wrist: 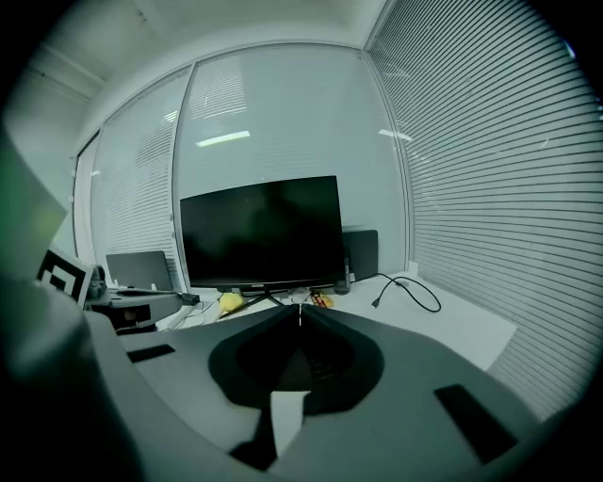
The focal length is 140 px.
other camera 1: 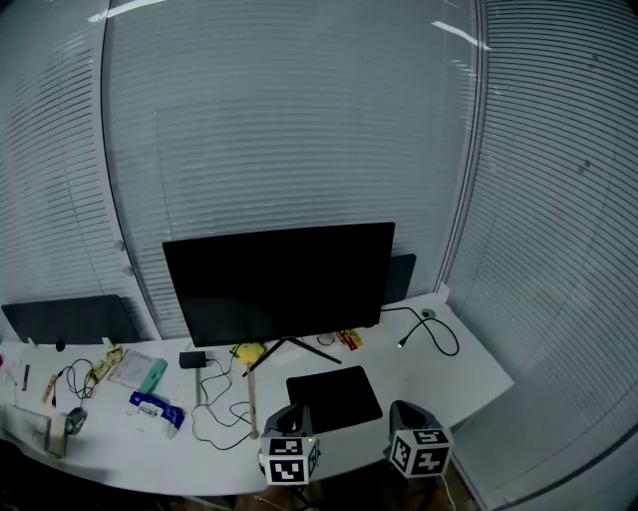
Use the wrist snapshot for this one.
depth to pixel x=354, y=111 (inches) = 23.6
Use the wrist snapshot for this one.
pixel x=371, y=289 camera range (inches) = 22.2
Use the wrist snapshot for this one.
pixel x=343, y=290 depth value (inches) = 21.9
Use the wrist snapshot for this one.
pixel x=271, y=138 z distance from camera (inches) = 23.4
